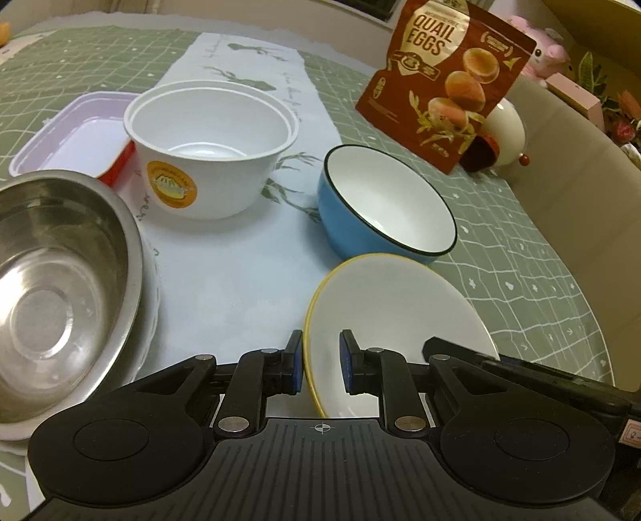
Is it point (75, 327) or point (419, 307) that's closer to the camera? -> point (75, 327)
Is it point (344, 248) or point (206, 173) that's closer to the camera? -> point (206, 173)
Is it point (143, 350) or point (338, 197) that's closer to the camera? -> point (143, 350)
From where this photo was taken, how far away is point (393, 323) in cm? Digits only. -> 20.1
